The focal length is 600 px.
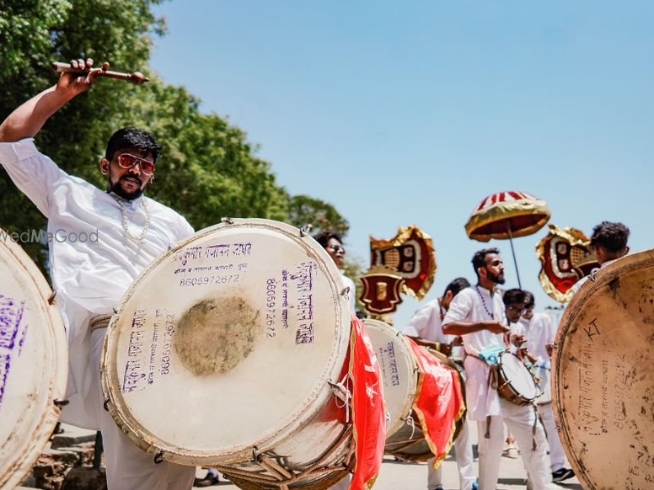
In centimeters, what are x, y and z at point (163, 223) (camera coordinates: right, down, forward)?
(-80, -10, 297)

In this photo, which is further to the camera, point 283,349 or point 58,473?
point 58,473

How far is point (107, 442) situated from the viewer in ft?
8.55

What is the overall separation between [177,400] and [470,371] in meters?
3.29

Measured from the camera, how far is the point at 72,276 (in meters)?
2.60

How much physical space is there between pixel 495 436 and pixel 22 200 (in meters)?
8.71

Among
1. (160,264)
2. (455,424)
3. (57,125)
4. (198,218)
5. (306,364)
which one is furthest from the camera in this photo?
(198,218)

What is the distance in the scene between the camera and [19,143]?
8.88 feet

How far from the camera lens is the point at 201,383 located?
91.2 inches

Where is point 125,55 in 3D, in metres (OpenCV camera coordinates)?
(-3.80, -3.60, 11.69)

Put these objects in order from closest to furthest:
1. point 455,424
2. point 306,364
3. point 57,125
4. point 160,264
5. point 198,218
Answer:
point 306,364 < point 160,264 < point 455,424 < point 57,125 < point 198,218

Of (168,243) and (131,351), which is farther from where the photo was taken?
(168,243)

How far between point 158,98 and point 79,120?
26.2ft

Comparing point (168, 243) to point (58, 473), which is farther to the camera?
point (58, 473)

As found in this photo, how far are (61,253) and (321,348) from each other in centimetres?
122

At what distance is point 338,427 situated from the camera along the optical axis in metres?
2.41

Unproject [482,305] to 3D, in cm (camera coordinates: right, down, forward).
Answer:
(130, 50, 499)

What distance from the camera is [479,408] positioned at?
4786 millimetres

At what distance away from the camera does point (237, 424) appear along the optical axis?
85.0 inches

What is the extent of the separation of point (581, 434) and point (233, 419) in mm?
1487

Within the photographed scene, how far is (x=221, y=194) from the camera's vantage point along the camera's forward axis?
60.4ft

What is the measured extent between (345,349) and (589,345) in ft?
3.63

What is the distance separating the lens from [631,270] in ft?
7.91
